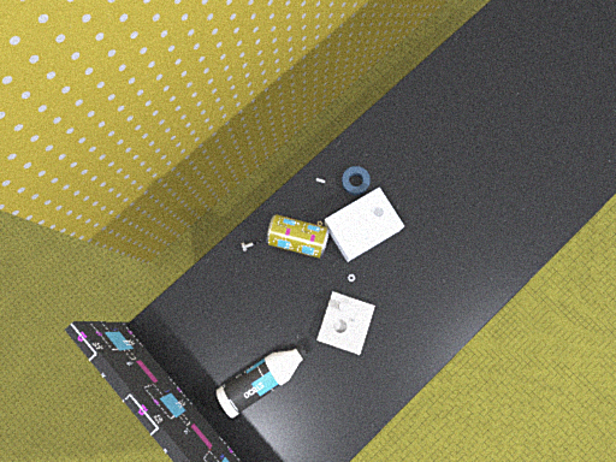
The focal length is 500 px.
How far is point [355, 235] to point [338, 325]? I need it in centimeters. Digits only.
19

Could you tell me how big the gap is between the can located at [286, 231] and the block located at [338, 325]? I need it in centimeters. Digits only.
7

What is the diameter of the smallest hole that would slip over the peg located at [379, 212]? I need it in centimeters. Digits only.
2

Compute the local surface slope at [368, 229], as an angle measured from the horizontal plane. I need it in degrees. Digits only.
0

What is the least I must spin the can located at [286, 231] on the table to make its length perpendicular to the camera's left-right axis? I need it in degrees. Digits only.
76

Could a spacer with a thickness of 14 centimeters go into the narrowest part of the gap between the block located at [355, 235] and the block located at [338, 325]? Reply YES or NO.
NO.

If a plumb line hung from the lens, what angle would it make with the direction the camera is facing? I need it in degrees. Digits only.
10

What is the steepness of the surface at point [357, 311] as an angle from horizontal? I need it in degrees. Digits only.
0

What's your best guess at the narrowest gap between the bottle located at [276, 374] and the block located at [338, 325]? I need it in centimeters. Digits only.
3

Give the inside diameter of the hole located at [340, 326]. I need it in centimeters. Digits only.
3

